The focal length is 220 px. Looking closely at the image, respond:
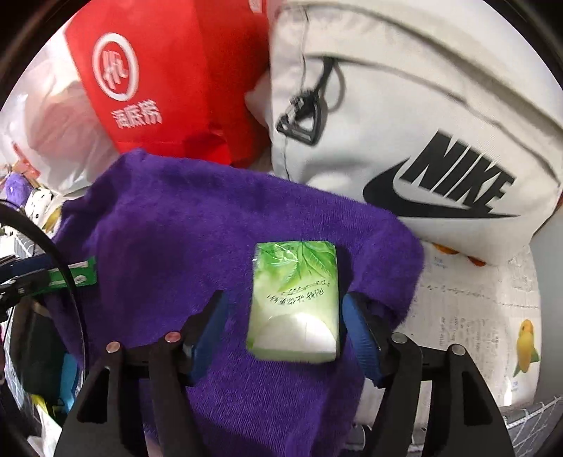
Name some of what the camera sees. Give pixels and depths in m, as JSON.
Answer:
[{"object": "pale green tissue pack", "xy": [295, 302], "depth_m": 0.122}, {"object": "purple towel", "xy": [197, 225], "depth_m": 0.187}, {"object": "grey Nike bag", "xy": [422, 123], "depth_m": 0.098}]

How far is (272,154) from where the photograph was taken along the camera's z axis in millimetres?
170

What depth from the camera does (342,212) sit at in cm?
15.3

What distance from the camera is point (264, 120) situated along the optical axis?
17.9 centimetres

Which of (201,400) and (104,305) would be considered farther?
(104,305)

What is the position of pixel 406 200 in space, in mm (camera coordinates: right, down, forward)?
(84, -27, 133)

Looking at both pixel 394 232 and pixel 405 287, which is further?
pixel 394 232

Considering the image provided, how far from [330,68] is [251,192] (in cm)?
11.6

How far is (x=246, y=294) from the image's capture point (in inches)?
5.97

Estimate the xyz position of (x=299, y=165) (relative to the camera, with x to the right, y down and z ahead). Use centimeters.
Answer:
(1.0, -5.6, 15.6)

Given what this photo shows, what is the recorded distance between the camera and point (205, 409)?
0.350ft

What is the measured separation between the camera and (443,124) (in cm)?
9.3

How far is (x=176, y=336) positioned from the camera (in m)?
0.071

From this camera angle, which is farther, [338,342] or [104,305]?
[104,305]

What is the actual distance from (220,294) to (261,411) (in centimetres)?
8.6

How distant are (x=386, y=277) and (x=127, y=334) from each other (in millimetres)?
202

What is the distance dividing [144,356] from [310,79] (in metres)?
0.181

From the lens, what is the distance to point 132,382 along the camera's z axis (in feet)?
0.179
